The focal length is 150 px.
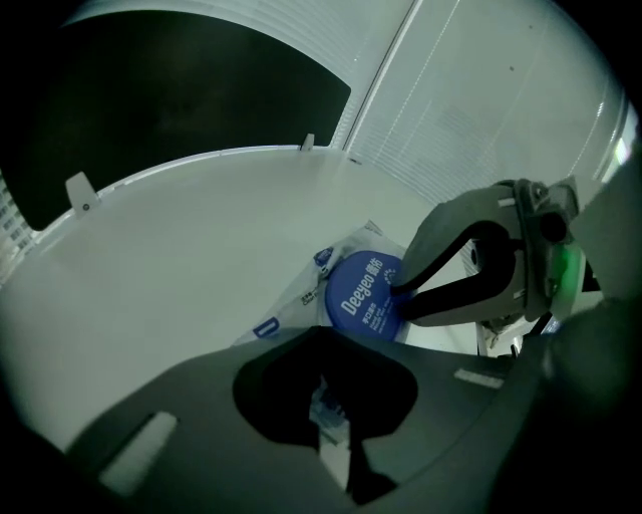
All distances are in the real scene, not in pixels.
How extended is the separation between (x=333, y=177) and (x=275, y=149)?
0.592 feet

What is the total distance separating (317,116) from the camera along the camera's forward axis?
0.36 metres

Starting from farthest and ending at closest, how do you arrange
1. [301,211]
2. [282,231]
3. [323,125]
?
1. [323,125]
2. [301,211]
3. [282,231]

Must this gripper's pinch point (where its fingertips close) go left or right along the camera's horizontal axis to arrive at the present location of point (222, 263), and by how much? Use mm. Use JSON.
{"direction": "left", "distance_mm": 103}

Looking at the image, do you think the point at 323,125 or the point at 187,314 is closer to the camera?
the point at 187,314

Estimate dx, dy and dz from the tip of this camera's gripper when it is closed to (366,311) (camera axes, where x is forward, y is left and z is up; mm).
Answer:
(15, -31, 3)

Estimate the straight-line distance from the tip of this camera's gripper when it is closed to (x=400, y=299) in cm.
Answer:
7.0

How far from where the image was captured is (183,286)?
0.338 feet

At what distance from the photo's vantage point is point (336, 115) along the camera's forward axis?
421 millimetres

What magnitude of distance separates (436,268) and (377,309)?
6.1 cm

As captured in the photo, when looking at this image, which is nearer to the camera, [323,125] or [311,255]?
[311,255]

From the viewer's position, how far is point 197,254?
0.408 feet

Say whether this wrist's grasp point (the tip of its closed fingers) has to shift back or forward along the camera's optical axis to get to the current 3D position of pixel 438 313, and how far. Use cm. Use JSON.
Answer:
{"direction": "back", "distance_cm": 2.0}

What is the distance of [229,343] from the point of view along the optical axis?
9.3 centimetres

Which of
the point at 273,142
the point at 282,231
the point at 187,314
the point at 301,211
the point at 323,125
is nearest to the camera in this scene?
the point at 187,314

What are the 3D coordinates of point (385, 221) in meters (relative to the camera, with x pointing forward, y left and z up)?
(0.290, -0.130, 0.067)

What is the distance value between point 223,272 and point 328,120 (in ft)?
1.85

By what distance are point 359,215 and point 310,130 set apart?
35.3 centimetres

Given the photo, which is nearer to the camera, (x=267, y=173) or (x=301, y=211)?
(x=301, y=211)

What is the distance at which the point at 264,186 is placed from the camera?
229mm

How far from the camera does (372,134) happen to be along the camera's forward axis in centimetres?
58.0

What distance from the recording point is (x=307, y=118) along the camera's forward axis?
346 millimetres

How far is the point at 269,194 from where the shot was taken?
0.22 m

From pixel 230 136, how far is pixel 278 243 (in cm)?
26.4

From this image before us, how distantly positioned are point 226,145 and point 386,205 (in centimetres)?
38.3

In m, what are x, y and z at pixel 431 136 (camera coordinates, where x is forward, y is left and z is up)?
(0.462, -0.471, 0.507)

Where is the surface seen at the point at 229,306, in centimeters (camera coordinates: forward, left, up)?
(10.9, 7.6, -4.3)
